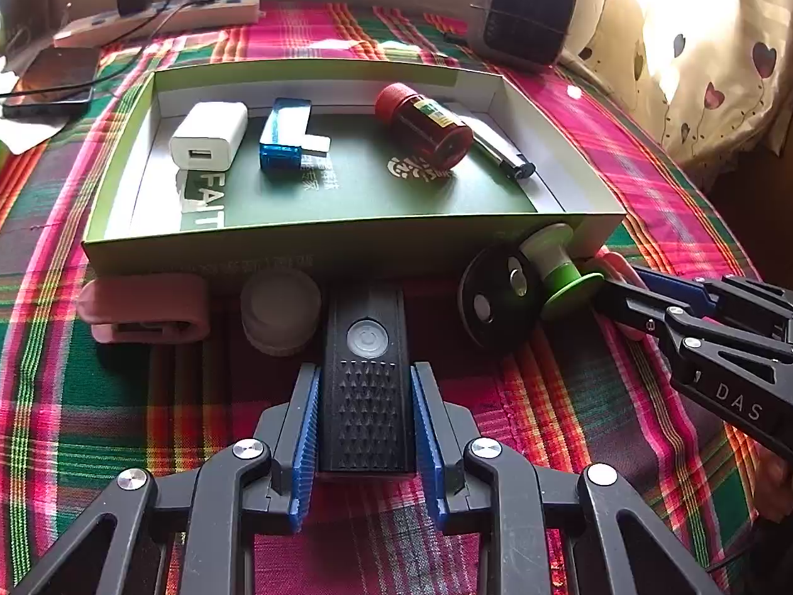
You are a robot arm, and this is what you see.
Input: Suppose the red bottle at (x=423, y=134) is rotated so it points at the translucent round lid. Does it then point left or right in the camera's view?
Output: Left.
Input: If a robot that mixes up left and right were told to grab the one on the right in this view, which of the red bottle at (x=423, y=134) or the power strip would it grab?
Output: The power strip.
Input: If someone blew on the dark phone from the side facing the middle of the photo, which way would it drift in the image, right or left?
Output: Left.
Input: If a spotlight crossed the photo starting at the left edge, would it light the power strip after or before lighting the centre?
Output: Before.
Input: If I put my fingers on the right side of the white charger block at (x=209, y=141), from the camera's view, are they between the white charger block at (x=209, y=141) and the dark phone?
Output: No.
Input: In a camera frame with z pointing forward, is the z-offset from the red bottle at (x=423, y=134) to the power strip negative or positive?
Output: Positive.
